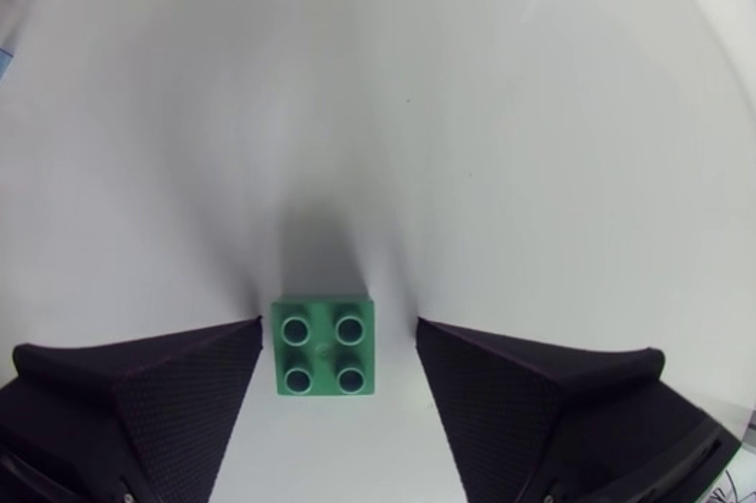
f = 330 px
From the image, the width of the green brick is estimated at 32 mm.
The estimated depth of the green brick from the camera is 99 mm.
